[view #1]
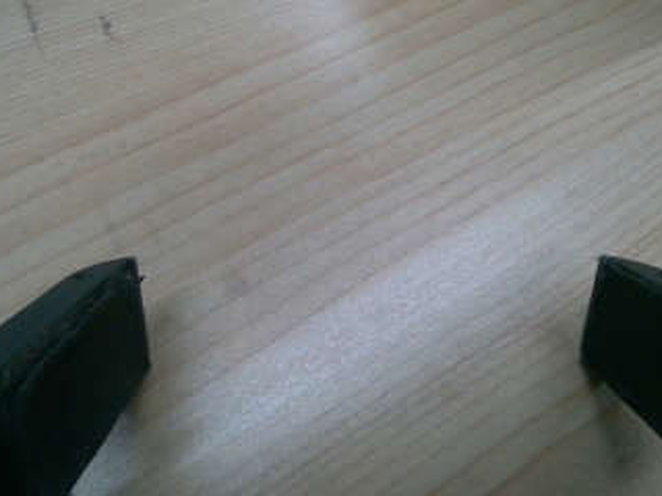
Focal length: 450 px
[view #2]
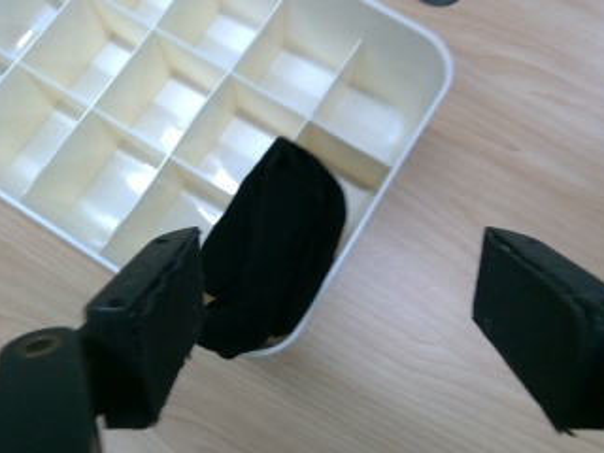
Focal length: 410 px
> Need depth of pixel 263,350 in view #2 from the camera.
roughly 19.4 cm
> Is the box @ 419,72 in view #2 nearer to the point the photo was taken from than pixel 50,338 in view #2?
no
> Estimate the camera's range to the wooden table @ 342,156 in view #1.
roughly 12.0 cm
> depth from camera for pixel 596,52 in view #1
roughly 13.9 cm
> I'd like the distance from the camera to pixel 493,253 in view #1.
roughly 10.8 cm
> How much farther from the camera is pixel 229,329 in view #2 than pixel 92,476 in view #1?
10.0 cm
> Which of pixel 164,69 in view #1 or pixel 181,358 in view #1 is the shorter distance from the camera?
pixel 181,358 in view #1
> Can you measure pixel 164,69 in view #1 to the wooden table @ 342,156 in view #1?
roughly 6.2 cm
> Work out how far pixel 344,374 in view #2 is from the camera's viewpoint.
roughly 26.4 cm
